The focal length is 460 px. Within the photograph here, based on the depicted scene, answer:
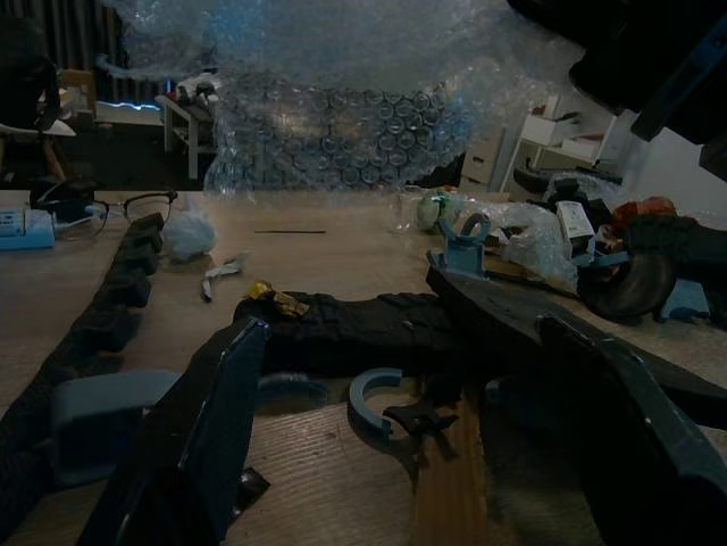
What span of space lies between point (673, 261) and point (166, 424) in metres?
0.604

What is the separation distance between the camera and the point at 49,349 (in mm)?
291

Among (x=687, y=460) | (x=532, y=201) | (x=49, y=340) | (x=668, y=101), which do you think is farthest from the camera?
(x=532, y=201)

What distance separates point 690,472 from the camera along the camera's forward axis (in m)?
0.063

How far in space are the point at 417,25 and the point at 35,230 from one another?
37.1cm

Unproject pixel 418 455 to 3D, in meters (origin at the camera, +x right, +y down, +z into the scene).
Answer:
(0.027, 0.100, 0.259)

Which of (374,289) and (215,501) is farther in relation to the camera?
(374,289)

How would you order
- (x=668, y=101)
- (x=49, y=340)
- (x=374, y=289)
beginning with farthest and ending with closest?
(x=374, y=289) → (x=49, y=340) → (x=668, y=101)

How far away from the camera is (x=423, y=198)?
2.009 feet

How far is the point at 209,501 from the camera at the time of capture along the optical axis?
7.0cm

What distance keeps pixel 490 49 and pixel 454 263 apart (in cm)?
28.4

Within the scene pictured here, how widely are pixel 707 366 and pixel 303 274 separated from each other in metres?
0.388

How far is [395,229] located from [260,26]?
39.6cm

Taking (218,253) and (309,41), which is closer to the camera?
(309,41)

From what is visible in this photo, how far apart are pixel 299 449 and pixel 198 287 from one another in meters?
0.198

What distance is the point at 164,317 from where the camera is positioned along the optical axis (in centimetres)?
34.4

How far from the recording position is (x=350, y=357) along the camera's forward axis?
12.18 inches

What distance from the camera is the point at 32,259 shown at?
1.275ft

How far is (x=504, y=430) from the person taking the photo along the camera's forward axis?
0.287 metres

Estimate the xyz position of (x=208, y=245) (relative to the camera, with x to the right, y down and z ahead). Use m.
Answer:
(-0.153, -0.027, 0.444)

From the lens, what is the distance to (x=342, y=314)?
0.335 m

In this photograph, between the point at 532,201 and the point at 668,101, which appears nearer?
the point at 668,101

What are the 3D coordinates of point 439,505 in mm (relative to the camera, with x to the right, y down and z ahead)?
(35, 116, 234)
